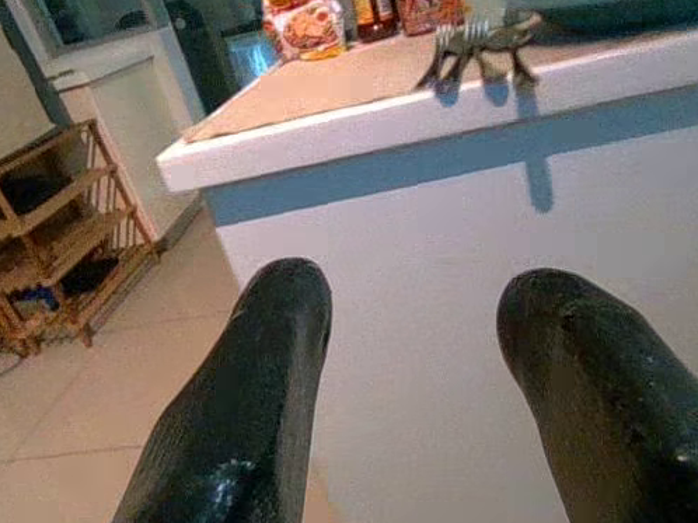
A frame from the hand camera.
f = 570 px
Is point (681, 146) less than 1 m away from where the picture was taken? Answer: Yes
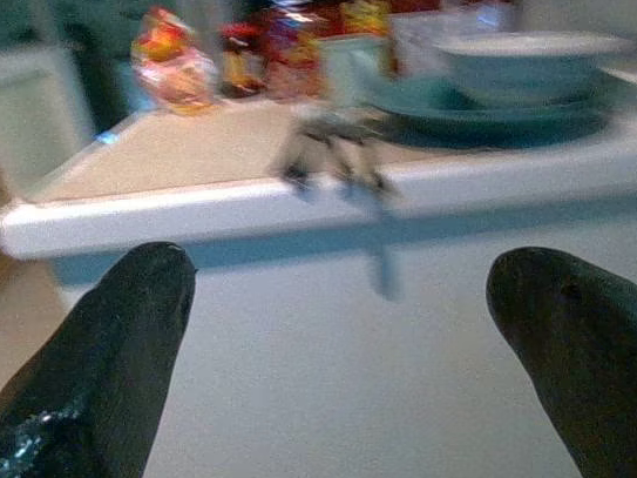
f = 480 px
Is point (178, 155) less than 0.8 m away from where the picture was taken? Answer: Yes
